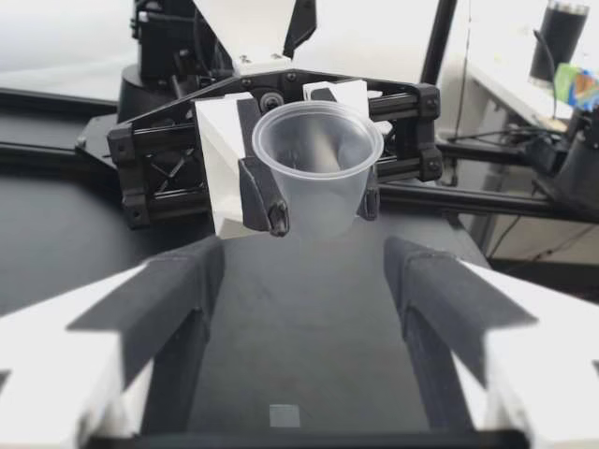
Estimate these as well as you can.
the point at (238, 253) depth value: 51.7 cm
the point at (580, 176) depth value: 66.5 cm
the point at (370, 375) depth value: 40.4 cm
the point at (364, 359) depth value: 41.8 cm
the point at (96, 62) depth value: 87.6 cm
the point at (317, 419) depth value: 36.5 cm
